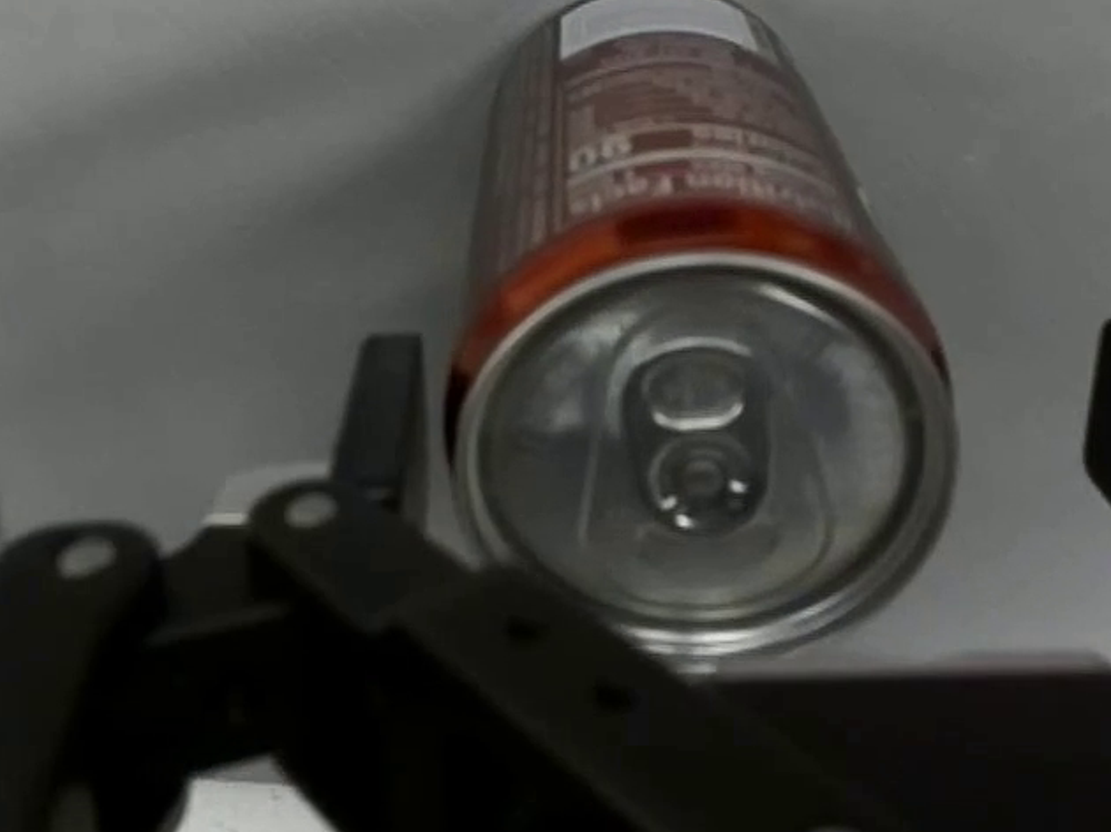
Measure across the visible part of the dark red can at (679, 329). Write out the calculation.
Physical size ≈ 5.1 cm
Endpoints: (453, 449), (874, 227)
Size in the image = sqrt((874 - 453)^2 + (449 - 227)^2) = 476 px
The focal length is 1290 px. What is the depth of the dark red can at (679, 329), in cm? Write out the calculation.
Depth = focal length * physical size / size in the image = 1290 * 5.1 / 476 = 13.8 cm
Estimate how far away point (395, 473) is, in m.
0.124
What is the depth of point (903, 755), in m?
0.086
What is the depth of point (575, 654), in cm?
8.7
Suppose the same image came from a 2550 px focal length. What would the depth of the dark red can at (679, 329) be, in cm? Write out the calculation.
Depth = focal length * physical size / size in the image = 2550 * 5.1 / 476 = 27.3 cm
